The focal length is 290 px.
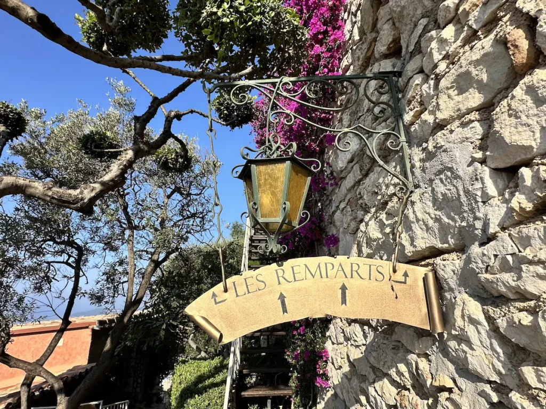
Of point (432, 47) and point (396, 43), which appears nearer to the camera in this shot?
point (432, 47)

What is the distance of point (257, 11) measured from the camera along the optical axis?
11.5ft

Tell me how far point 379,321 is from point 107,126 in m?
8.69

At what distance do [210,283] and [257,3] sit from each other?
7.54m

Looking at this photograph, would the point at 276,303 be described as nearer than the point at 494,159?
No

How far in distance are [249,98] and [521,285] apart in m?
5.47

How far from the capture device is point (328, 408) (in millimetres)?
2955

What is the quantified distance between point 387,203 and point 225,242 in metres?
1.16

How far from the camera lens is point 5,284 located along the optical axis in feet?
20.9

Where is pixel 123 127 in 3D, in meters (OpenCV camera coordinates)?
(-4.36, -2.27, 8.54)

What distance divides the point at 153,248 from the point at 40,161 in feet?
11.0

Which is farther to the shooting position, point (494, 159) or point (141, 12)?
point (141, 12)

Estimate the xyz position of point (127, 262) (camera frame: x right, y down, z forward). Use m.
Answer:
(-4.14, 1.66, 8.30)

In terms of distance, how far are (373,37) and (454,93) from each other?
4.42ft

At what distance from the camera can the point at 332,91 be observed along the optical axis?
3463mm

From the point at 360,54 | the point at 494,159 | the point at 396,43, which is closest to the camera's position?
the point at 494,159

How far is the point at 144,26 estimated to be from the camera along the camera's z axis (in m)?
4.29

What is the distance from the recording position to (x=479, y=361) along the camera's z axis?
45.0 inches

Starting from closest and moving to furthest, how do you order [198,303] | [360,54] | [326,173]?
[198,303] < [360,54] < [326,173]

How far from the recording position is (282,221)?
4.83 ft

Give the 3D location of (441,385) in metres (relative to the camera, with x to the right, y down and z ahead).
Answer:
(0.76, 0.82, 1.32)

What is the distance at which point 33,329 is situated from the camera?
923 centimetres

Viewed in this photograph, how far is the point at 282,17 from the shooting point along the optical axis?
12.2ft
